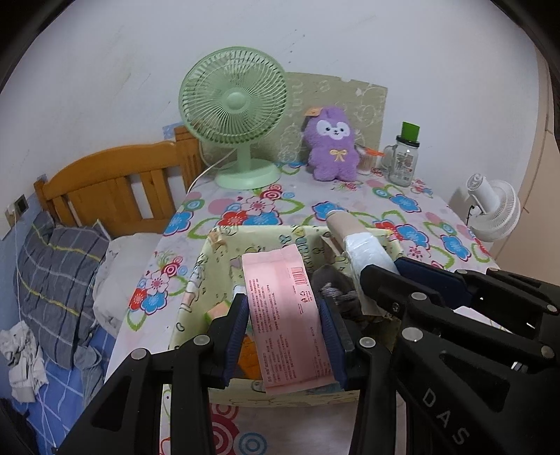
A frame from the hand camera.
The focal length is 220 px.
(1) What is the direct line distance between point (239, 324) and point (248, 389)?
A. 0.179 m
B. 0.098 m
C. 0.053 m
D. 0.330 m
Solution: C. 0.053 m
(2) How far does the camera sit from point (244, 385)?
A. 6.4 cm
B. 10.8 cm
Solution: B. 10.8 cm
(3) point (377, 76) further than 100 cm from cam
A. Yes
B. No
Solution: B. No
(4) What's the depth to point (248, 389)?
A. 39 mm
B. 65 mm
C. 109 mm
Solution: C. 109 mm
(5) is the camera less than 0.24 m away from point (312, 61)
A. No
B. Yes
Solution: A. No
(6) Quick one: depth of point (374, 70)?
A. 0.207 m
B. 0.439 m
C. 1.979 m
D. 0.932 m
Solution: B. 0.439 m
